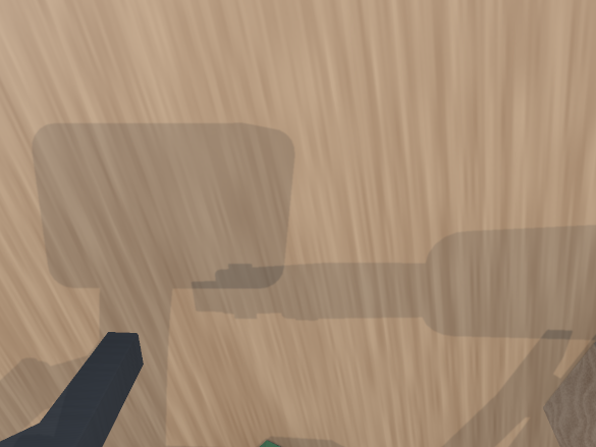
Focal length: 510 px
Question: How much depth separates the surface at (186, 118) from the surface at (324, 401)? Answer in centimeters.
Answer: 3.9

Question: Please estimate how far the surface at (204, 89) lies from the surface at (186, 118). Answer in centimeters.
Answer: 0.8

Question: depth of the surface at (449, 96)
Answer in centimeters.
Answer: 10.3

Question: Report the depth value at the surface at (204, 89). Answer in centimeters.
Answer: 10.6

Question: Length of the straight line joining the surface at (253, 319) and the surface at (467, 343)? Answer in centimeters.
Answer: 5.7

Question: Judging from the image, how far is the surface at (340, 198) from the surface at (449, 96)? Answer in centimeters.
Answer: 3.2

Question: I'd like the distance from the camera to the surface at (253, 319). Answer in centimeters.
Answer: 13.4

